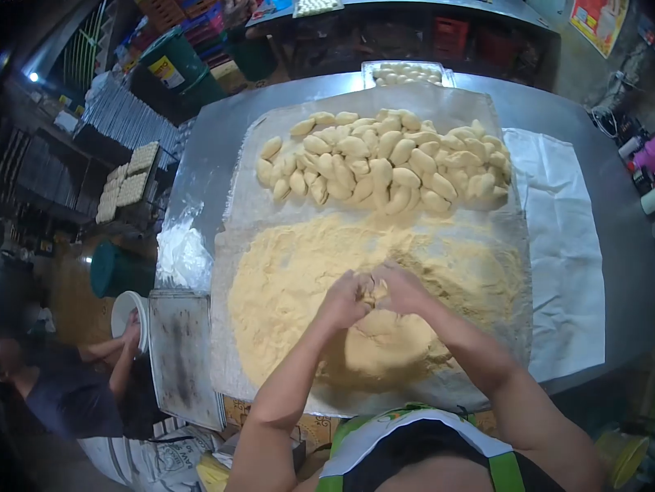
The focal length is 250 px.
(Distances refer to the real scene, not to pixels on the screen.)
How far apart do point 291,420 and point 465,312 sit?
47.8 centimetres

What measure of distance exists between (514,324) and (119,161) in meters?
2.393

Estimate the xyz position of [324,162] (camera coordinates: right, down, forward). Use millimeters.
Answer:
(-9, -228, 664)

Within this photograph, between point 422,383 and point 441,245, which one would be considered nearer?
point 422,383

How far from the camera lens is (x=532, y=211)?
0.555 metres

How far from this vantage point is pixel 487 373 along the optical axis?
12.67 inches

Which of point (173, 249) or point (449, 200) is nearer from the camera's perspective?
point (449, 200)

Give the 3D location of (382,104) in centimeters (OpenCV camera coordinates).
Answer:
(16.9, -45.5, 70.2)

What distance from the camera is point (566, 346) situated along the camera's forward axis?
17.26 inches

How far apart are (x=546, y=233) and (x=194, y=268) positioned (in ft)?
3.546

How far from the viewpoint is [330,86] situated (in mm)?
836

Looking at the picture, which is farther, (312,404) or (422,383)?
(312,404)

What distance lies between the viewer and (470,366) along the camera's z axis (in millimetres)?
354

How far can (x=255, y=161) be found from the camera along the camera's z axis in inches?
30.57

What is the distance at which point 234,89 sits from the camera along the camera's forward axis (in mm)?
2171

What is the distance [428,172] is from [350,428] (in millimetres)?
689

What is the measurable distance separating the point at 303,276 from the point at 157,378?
0.697m

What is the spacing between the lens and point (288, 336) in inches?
24.60

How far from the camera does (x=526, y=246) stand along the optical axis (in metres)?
0.539

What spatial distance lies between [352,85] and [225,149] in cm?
53.3

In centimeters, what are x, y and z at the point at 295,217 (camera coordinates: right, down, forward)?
(-9.0, -8.0, 70.8)
